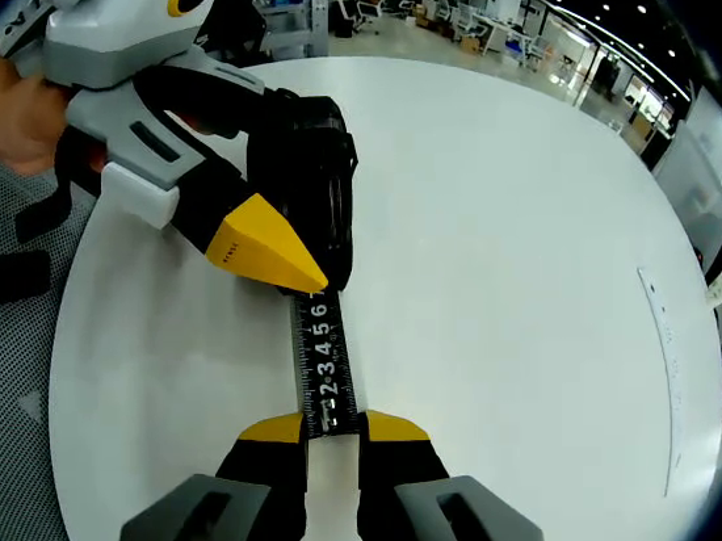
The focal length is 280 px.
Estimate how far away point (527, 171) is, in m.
0.21
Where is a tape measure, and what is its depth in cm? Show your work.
Pixel: (323, 370)
Edges: (297, 368), (349, 360)
Apparent size = √((349 - 297)² + (368 - 360)²) = 53 px
Physical size ≈ 2.3 cm
Depth = focal length × physical size / apparent size = 280 × 2.3 / 53 = 12.2 cm
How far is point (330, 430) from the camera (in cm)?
10.4
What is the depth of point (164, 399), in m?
0.12
